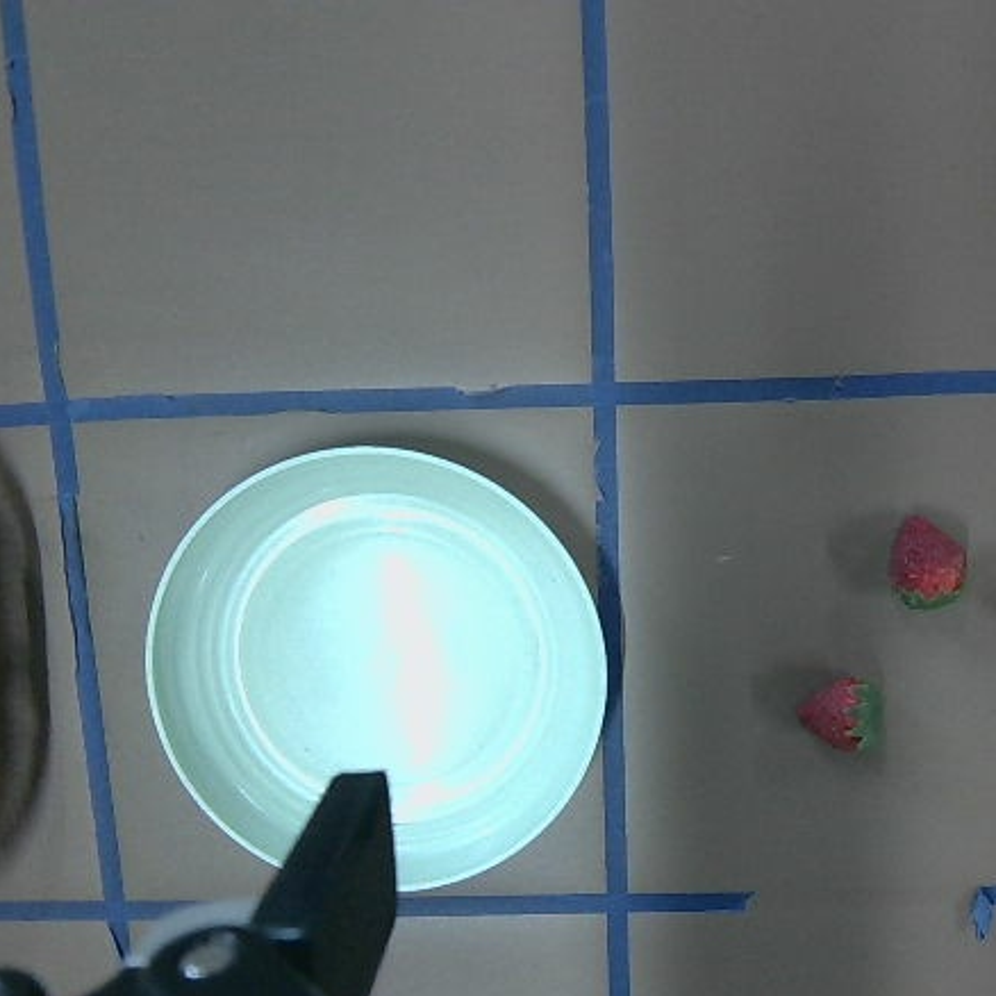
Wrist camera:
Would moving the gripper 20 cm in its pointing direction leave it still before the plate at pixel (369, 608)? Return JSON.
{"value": true}
